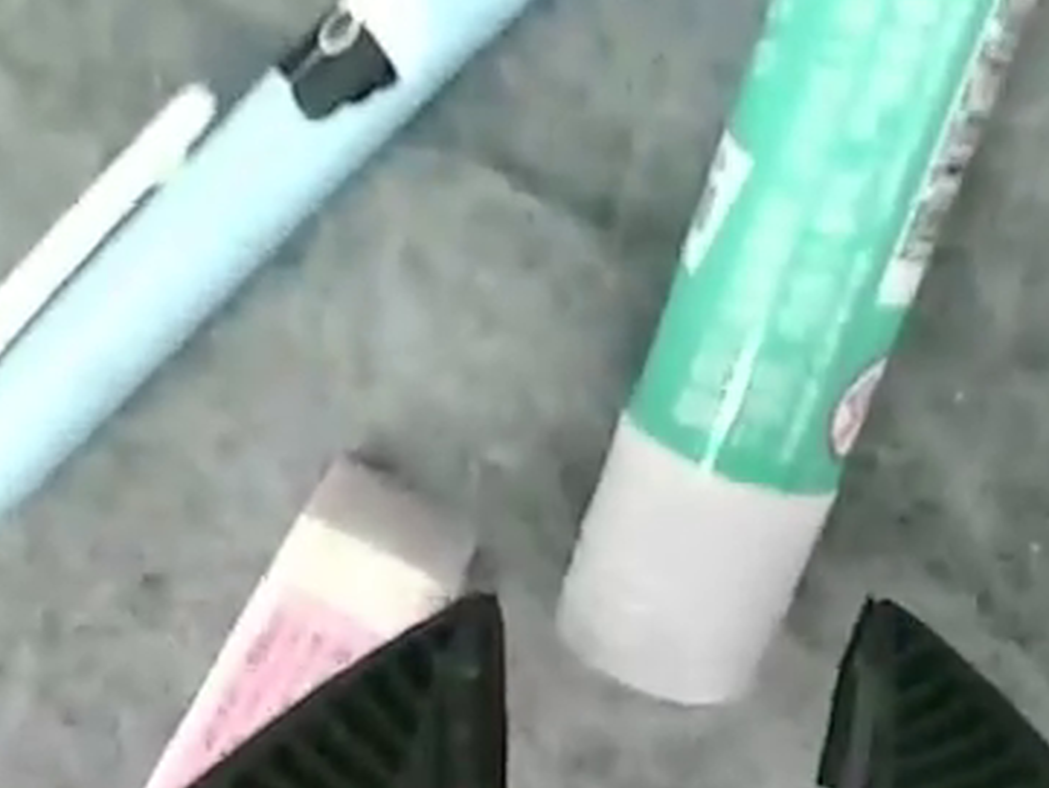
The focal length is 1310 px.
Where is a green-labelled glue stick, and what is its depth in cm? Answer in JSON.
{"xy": [838, 222], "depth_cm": 10.8}
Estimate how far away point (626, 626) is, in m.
0.125
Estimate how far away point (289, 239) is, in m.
0.124
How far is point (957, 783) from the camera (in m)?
0.104
